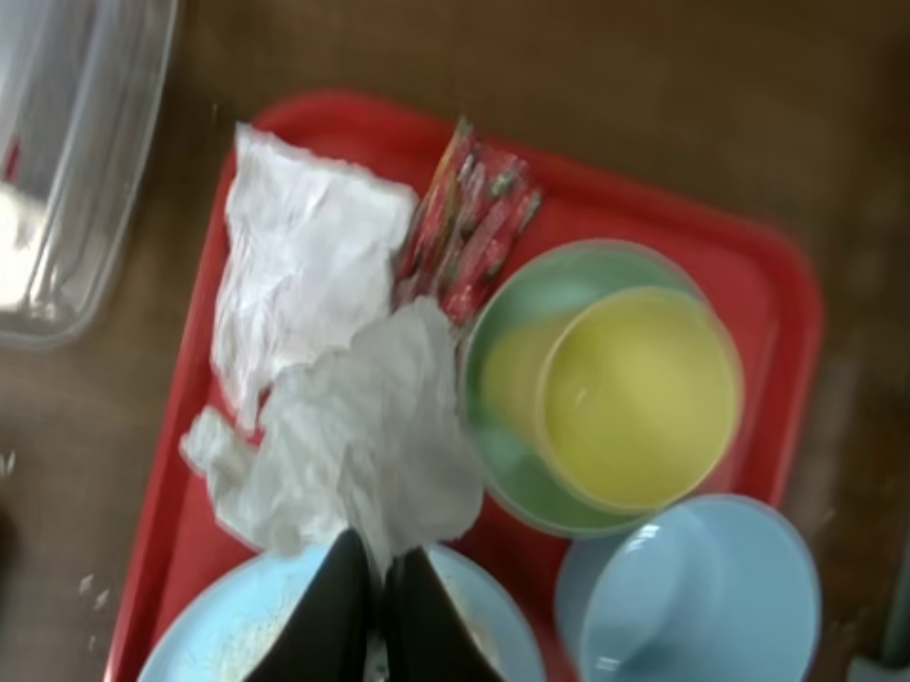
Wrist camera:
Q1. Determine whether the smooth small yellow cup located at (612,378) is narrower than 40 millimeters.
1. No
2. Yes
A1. 1.

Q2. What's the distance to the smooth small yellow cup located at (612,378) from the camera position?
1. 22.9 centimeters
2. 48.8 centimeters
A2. 1.

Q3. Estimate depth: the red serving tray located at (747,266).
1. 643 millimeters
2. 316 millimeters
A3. 2.

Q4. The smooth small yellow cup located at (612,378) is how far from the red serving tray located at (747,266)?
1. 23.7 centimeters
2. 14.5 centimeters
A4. 2.

